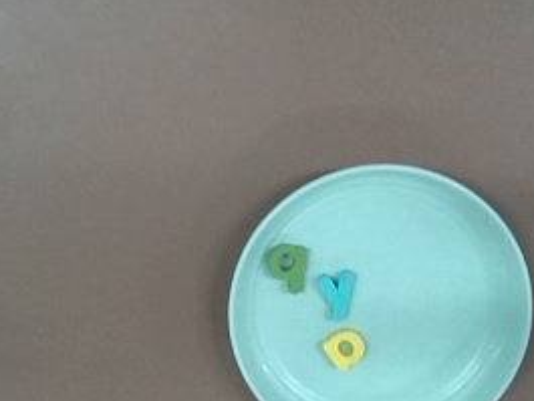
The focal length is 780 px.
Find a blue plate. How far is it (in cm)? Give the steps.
Pixel: (442, 305)
Endpoints: (228, 310), (530, 310)
Size in the image = 530 - 228 = 302 px
Physical size ≈ 19.7 cm
Distance from the camera = focal length * physical size / size in the image = 780 * 19.7 / 302 = 50.9 cm
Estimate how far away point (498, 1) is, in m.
0.497
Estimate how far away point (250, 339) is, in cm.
52.3
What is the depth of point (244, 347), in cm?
51.9
